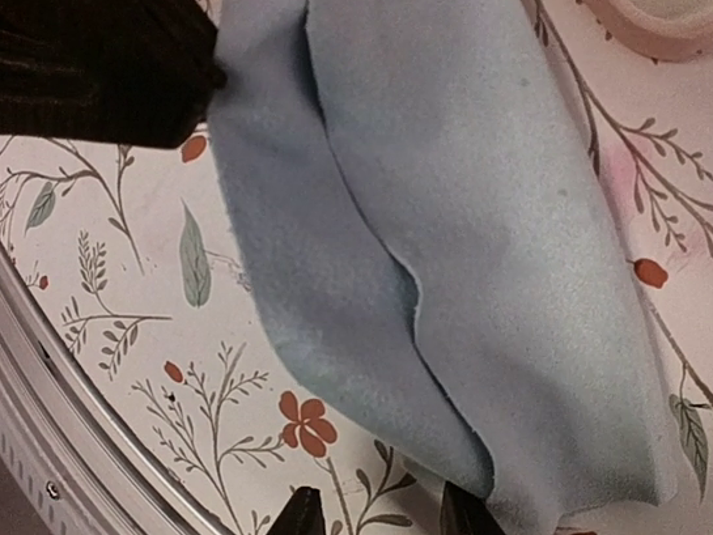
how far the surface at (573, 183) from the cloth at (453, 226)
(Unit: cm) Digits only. 2.7
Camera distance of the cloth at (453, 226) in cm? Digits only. 9.1
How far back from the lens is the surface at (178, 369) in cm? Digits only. 13.2
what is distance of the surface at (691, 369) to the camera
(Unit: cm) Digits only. 7.9
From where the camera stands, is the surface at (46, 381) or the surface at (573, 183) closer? surface at (573, 183)
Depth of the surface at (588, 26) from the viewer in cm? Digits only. 8.3
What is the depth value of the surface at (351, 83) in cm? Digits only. 8.9
